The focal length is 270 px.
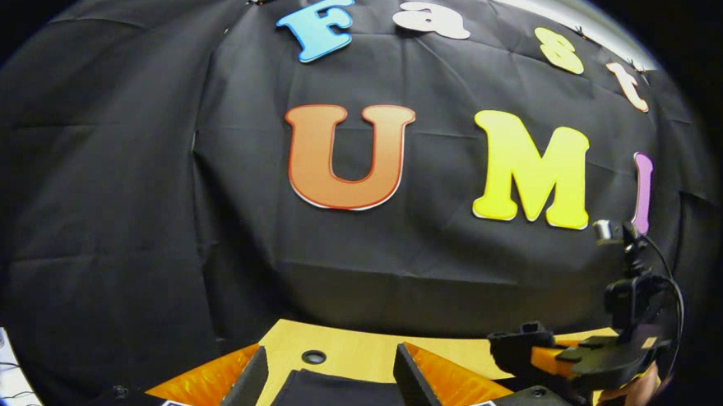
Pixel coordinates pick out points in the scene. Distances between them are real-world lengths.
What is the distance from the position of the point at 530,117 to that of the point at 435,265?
1.724 ft

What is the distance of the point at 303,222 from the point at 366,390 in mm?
465

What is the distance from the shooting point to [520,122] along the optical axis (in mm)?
576

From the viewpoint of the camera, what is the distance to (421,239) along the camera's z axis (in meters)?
0.612

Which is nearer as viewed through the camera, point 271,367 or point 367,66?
point 271,367

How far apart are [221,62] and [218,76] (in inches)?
2.58

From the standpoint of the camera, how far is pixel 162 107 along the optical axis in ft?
1.702

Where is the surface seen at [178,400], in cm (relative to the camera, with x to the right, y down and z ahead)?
(-7.1, 8.4, 5.4)

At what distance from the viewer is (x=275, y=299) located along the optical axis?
679mm

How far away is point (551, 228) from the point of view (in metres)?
0.561

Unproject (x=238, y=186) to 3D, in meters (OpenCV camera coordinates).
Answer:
(-0.319, -0.057, 0.639)

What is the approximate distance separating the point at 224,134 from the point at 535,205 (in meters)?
0.837

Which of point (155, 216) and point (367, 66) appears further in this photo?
point (367, 66)

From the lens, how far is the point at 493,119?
0.586m

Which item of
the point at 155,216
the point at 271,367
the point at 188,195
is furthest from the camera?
the point at 188,195

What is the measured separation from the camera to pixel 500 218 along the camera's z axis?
0.583 meters

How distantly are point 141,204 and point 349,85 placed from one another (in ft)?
2.101

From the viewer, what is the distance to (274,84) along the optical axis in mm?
668

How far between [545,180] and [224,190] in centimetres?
84.9

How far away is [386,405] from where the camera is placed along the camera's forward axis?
0.331 m

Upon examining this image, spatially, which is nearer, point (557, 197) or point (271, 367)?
point (271, 367)

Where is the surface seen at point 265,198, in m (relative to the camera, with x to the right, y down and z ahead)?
(-0.247, -0.019, 0.650)

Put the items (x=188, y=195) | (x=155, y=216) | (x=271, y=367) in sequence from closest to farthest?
(x=271, y=367)
(x=155, y=216)
(x=188, y=195)
